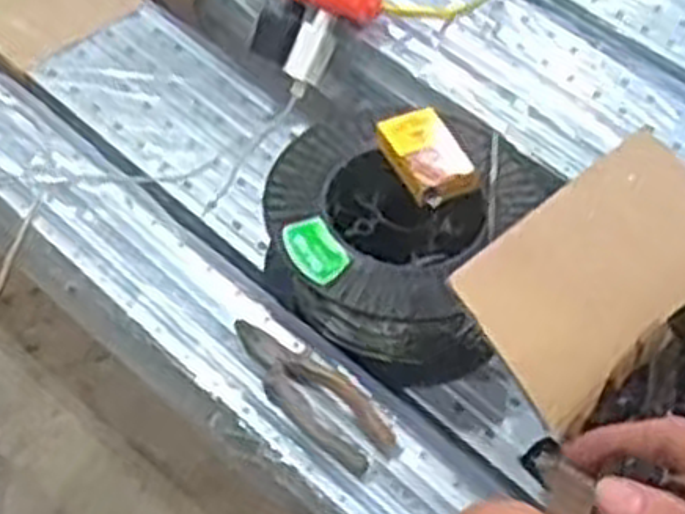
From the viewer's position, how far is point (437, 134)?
1.017m

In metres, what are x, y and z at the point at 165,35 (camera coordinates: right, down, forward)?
(-0.187, -0.234, 1.271)

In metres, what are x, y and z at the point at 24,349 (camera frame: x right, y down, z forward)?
(-0.300, 0.089, 1.113)

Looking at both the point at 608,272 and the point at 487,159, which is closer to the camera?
the point at 608,272

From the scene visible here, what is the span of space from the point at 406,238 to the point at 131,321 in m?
0.241

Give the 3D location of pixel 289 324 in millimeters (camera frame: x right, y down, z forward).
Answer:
(-43, 57, 973)

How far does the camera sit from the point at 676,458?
468 millimetres

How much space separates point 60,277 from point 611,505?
2.138ft

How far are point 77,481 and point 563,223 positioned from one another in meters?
0.483

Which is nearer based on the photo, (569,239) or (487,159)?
(569,239)

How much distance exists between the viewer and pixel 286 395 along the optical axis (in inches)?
35.89

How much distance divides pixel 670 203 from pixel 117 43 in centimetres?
62.5

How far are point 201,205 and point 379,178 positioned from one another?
0.204 m

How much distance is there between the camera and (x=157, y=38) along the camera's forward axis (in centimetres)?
126.8

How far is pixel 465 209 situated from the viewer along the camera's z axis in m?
1.028

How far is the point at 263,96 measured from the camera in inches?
48.22

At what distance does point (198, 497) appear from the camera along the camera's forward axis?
101.9cm

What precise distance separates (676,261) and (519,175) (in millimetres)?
202

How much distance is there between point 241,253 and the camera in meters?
1.078

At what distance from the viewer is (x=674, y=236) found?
2.998 ft
